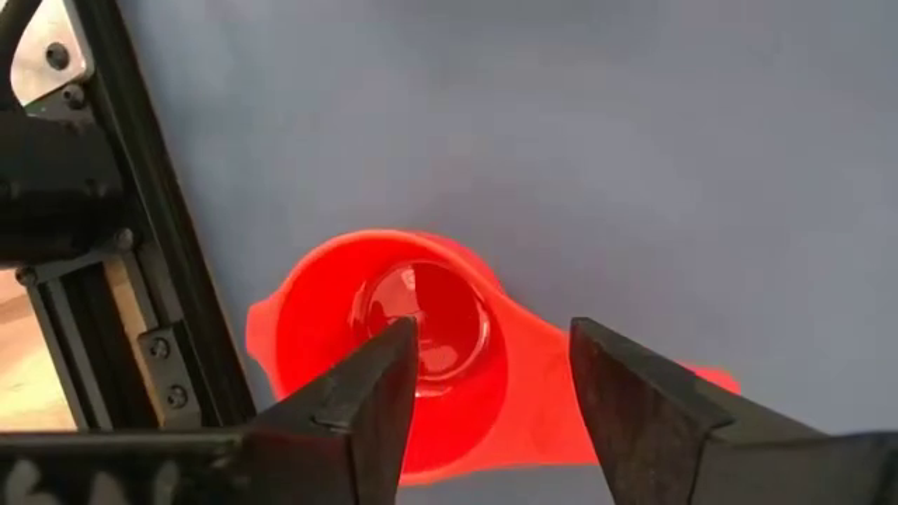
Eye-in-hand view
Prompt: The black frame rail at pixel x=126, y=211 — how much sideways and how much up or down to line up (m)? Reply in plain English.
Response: The gripper is lined up with the black frame rail at pixel x=126, y=211 once it moves 0.137 meters to the left and 0.012 meters up.

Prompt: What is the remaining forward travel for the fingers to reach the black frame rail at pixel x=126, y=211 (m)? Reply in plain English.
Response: Depth-wise, along the approach, the black frame rail at pixel x=126, y=211 lies in front of the fingers by 0.073 meters.

